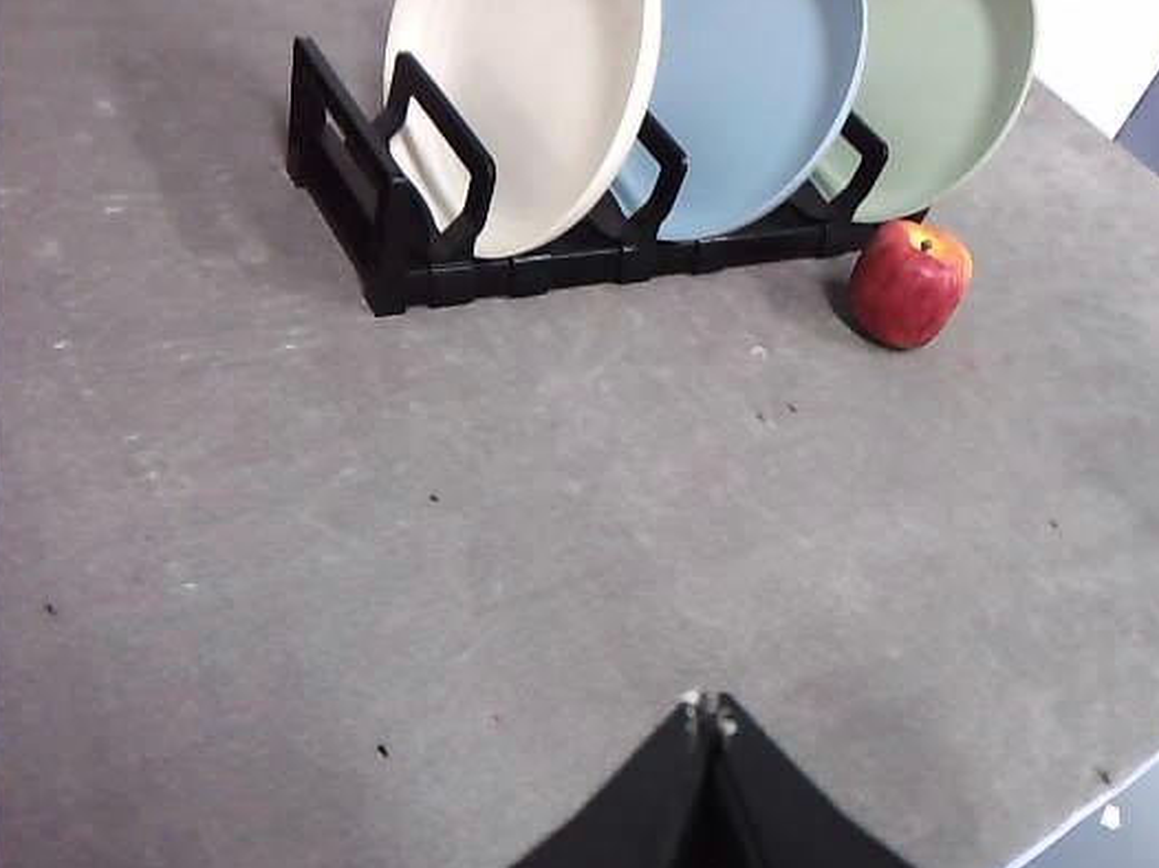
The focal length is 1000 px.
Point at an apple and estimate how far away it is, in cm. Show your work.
Pixel: (908, 280)
Opposite edges: (878, 340), (935, 228)
Size in the image = √((935 - 878)² + (340 - 228)²) = 126 px
Physical size ≈ 7.4 cm
Depth = focal length · physical size / size in the image = 1000 · 7.4 / 126 = 58.7 cm
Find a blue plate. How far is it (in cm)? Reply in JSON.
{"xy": [759, 71], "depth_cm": 57.7}
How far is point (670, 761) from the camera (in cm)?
10.9
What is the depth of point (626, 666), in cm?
41.7
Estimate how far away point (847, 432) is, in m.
0.568
